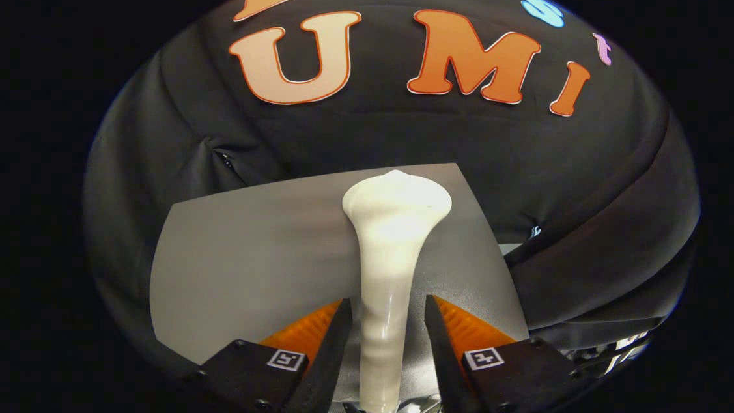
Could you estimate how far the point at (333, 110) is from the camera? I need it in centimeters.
It's 50.9 cm away.
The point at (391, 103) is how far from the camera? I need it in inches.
About 19.1 in.
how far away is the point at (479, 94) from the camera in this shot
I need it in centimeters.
The camera is 41.5 cm from the point at (479, 94).
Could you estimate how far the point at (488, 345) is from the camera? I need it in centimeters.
6.2 cm from the camera.
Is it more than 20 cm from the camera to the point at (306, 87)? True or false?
True
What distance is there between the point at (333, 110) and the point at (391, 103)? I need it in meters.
Close to 0.158 m.
